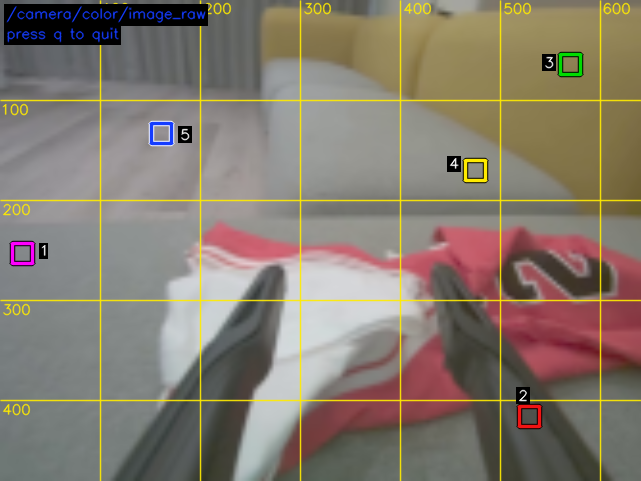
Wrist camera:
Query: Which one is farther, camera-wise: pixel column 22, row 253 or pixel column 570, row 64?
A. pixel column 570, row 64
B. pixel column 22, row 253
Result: A
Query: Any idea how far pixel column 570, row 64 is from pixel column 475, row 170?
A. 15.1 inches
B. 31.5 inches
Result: A
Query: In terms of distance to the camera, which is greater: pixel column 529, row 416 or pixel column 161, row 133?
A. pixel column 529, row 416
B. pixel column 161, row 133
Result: B
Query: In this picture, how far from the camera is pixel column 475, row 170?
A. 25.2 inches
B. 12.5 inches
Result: A
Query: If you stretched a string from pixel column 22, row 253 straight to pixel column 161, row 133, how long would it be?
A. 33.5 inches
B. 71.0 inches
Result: B
